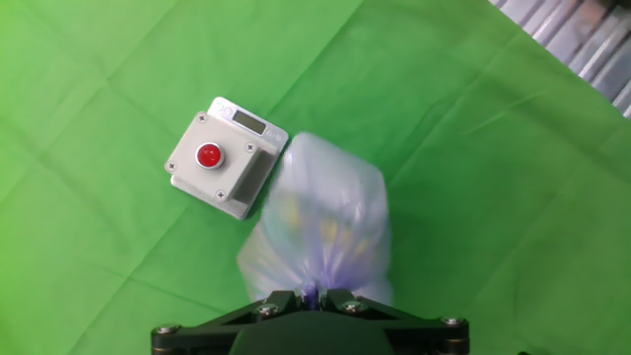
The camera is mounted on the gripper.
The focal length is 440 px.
[request] Does the red button have a width larger than 1.4 cm?
A. No B. Yes
[reply] B. Yes
[request] So how far away from us is the red button in this picture?
A. 91.1 cm B. 46.0 cm C. 23.2 cm
[reply] B. 46.0 cm
